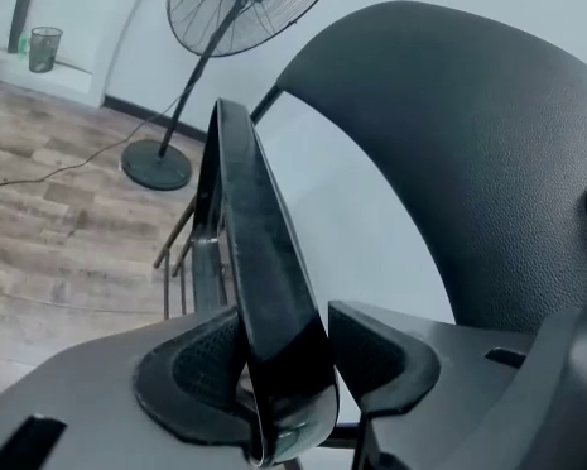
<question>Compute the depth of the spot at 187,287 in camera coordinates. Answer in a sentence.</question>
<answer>Judging by eye, the spot at 187,287 is 70 centimeters from the camera.</answer>
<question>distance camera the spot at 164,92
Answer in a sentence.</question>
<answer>The distance between the camera and the spot at 164,92 comes out to 86 centimeters.</answer>
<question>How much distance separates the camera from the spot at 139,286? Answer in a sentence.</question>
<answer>From the lens, the spot at 139,286 is about 58 centimeters away.</answer>
